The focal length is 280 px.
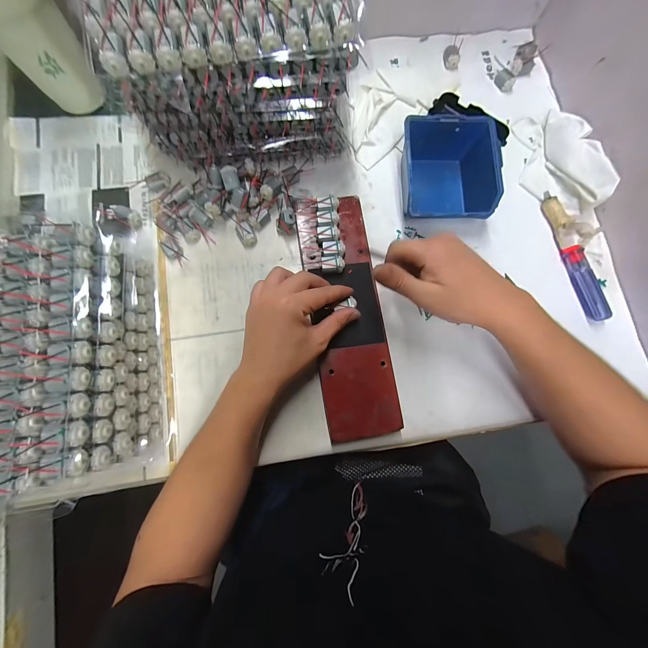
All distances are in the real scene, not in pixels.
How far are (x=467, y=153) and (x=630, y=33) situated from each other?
0.210m

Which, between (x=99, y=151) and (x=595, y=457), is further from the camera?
(x=99, y=151)

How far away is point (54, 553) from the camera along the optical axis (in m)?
0.359

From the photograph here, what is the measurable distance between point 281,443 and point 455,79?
0.579 m

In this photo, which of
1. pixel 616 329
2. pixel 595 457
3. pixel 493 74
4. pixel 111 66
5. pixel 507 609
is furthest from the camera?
pixel 493 74

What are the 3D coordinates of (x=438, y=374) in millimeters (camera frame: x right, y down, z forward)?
(144, 63, 357)

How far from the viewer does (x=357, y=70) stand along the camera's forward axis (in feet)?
1.381

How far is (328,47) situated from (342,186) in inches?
6.03

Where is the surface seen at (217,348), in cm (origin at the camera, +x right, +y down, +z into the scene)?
(-13.2, 3.1, 35.1)

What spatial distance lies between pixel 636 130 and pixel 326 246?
0.401 m

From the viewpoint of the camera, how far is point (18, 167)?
374 millimetres

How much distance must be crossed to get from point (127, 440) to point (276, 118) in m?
0.370

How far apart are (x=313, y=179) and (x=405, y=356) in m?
0.272

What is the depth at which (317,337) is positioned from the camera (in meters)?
0.289

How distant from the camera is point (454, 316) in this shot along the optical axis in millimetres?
265

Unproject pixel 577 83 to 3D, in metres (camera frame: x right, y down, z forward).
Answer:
(0.356, -0.338, 0.399)

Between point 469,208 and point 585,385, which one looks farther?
point 469,208

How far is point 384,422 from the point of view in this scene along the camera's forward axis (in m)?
0.316

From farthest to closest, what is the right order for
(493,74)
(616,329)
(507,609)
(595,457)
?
(493,74)
(616,329)
(507,609)
(595,457)

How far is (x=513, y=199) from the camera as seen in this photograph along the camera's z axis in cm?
40.5

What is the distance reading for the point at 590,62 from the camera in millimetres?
379

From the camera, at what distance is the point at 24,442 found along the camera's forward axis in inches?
8.79

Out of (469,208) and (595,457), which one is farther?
(469,208)
